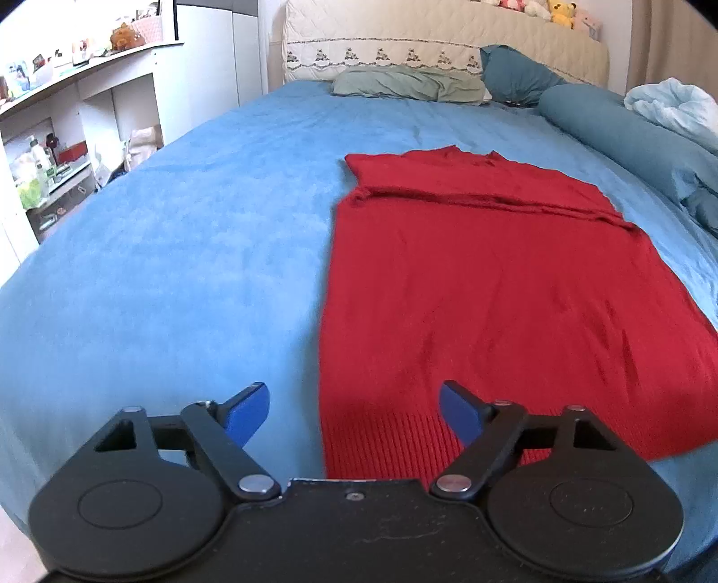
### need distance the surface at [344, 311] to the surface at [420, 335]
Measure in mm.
~56 millimetres

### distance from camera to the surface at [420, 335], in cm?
22.4 centimetres or so.

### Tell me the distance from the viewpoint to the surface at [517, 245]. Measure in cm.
Roughly 31.2 centimetres from the viewpoint.

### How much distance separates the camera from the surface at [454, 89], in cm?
About 106.0 centimetres from the camera.

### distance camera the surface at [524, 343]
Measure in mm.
Maybe 220 millimetres.

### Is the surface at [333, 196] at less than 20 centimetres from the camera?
no

